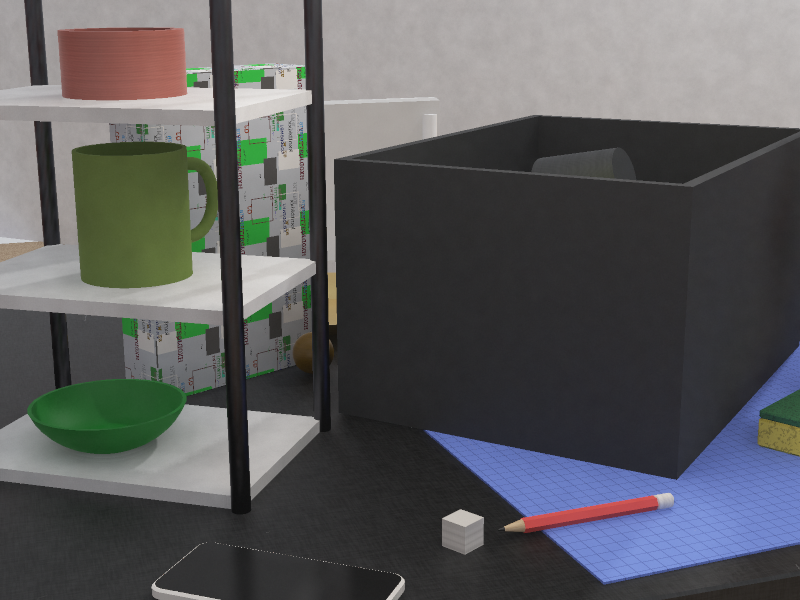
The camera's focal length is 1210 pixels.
The distance between the lens and the phone seen at column 269, row 578 is 74.1 cm.
Going straight from the pencil seen at column 590, row 513 to the phone seen at column 269, row 578 covers 22.8 cm.
The camera depth at the pencil seen at column 590, row 513 is 82.7 cm.
From the spot at column 356, row 56 to the bowl seen at column 107, row 412 it is 347.7 cm.
Depth comparison of the bowl seen at column 107, row 412 and the spot at column 537, row 106: the farther is the spot at column 537, row 106.
As for the spot at column 581, row 314 and the spot at column 130, row 324, the farther away is the spot at column 130, row 324.
